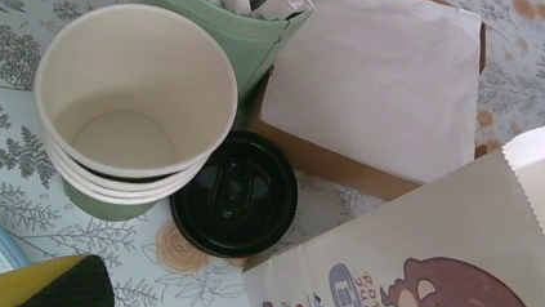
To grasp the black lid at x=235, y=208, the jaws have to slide left.
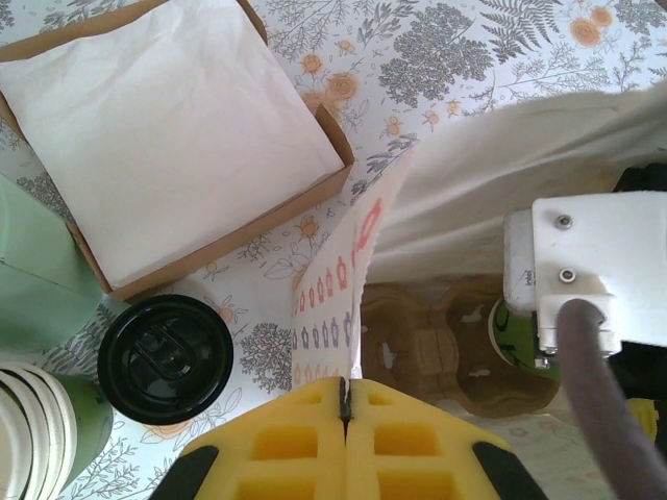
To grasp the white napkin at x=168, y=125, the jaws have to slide left.
